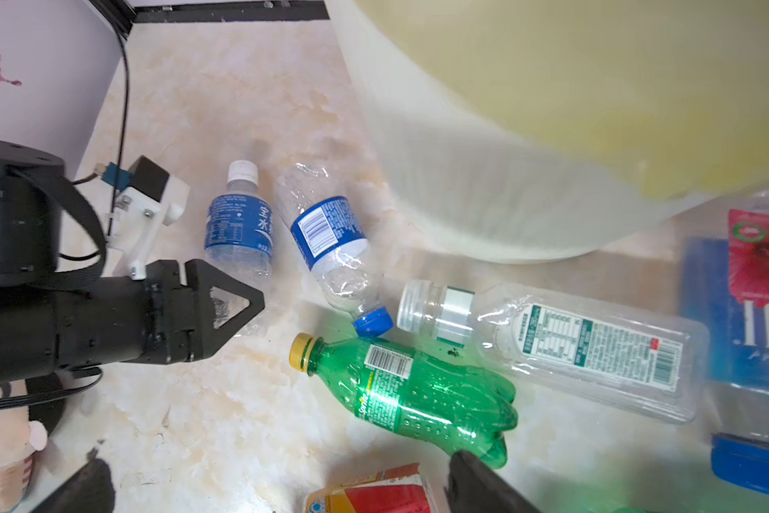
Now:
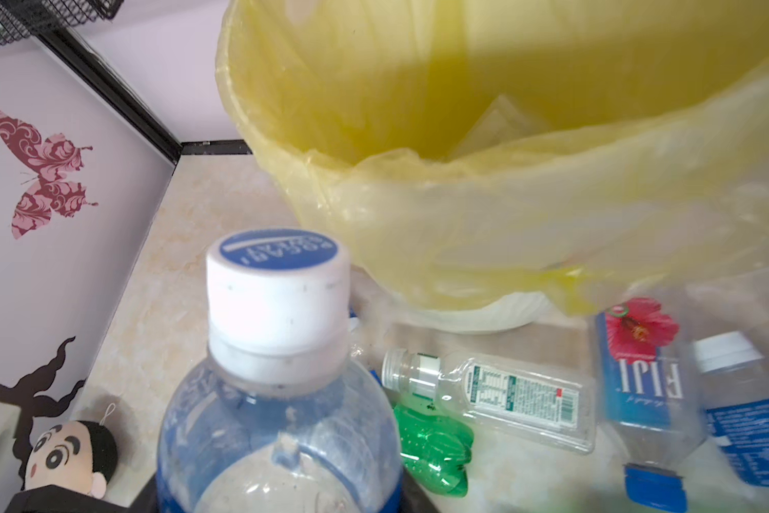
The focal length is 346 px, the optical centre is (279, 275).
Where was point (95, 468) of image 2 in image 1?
[33, 416]
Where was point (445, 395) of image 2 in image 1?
[484, 342]
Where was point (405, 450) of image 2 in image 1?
[428, 411]
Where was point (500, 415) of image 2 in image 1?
[566, 370]
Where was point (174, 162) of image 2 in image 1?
[124, 34]
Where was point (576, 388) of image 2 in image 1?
[680, 340]
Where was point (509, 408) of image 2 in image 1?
[579, 362]
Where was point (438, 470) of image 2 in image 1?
[473, 436]
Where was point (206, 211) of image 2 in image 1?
[168, 99]
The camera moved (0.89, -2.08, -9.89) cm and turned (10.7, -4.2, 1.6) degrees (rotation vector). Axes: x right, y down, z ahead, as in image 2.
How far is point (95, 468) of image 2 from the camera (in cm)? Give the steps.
Same point in image 1: (33, 416)
Lens distortion: small, but non-square pixels can throw off triangulation
Estimated depth ~ 45.5 cm
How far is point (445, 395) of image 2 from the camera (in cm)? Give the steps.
Same point in image 1: (484, 342)
Lens distortion: small
Without the rotation = (484, 342) rotated by (-10.7, 4.2, -1.6) degrees = (536, 411)
Disparity in x = 536 - 445 = 91 px
Pixels from centre = 536 - 279 = 257 px
Depth = (focal length * move right - pixels from centre * move ahead) / disparity = (346 * 0.89 - 257 * (-9.89)) / 91 = (307.94 - (-2541.73)) / 91 = 2849.67 / 91 = 31.3 cm
